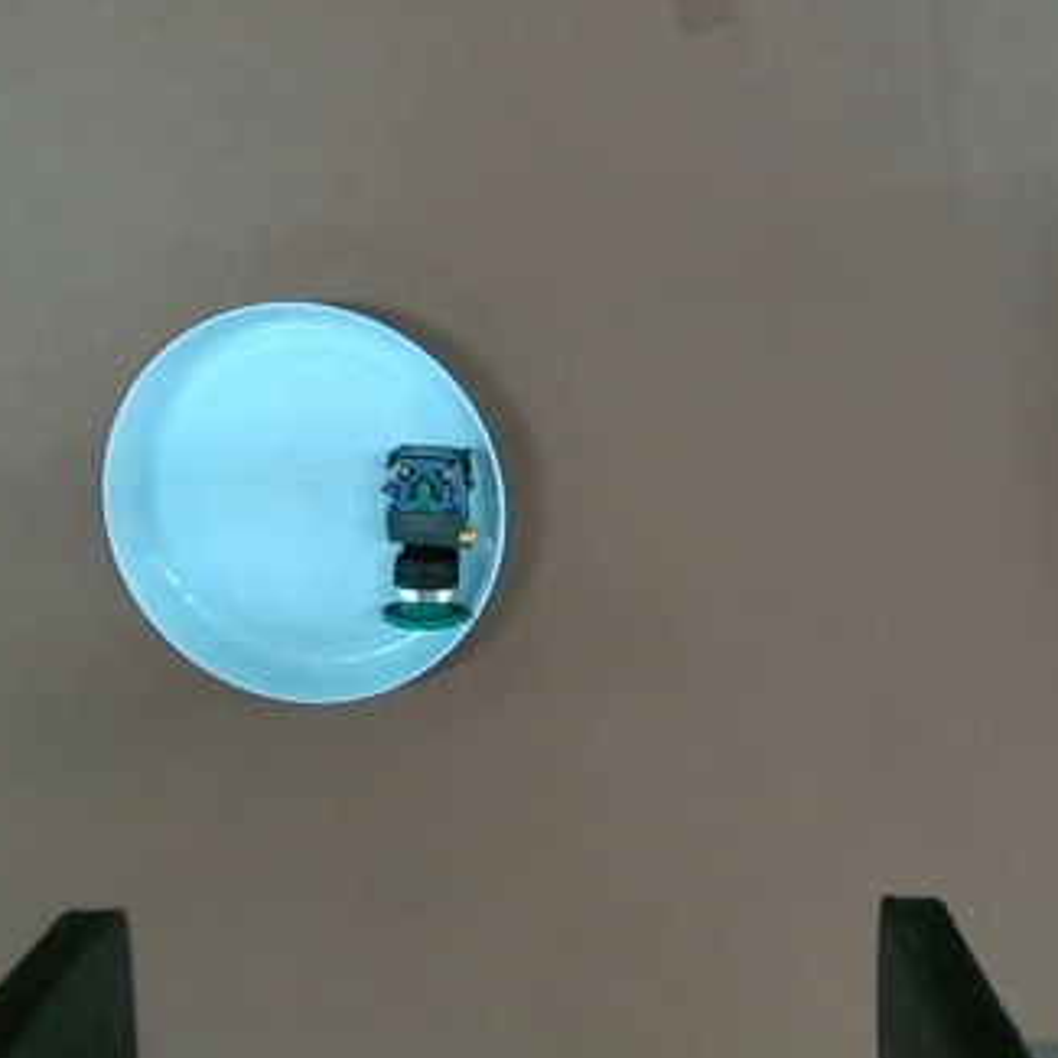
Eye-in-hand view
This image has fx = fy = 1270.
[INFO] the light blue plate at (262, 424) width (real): 18.2 cm
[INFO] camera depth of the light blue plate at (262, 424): 57.6 cm
